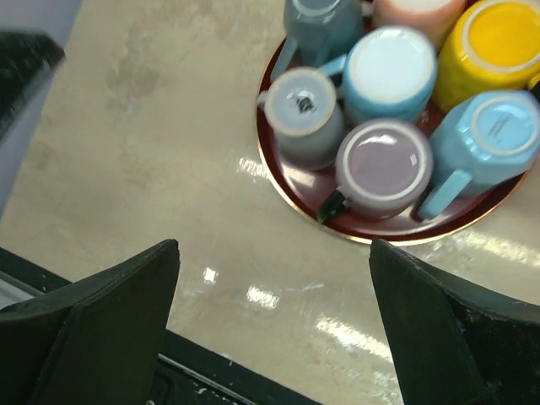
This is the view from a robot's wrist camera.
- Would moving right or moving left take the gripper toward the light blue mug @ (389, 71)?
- right
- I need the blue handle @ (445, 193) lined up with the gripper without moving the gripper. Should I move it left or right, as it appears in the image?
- left
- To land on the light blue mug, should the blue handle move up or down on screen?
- up
